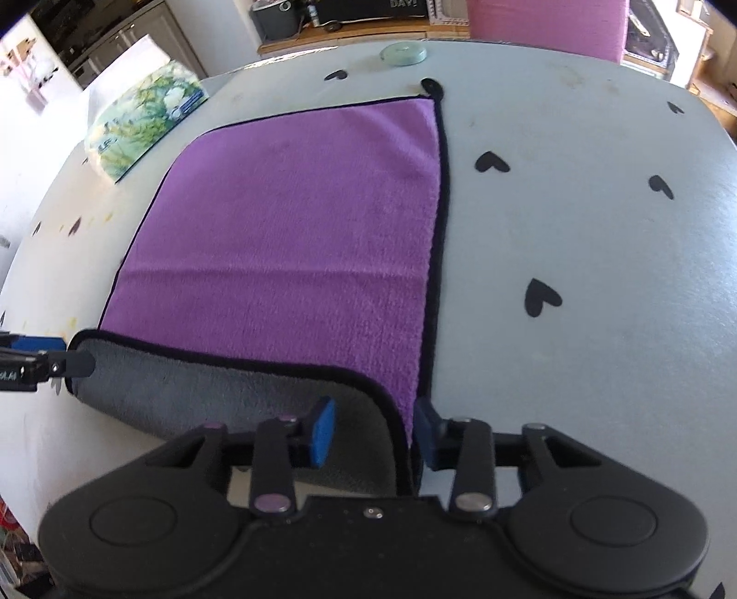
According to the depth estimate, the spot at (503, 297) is nineteen centimetres from the camera.
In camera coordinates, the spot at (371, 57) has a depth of thirty-two centimetres.
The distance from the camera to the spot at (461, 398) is eighteen centimetres.
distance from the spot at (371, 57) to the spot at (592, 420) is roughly forty-three centimetres
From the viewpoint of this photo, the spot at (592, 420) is sixteen centimetres away.
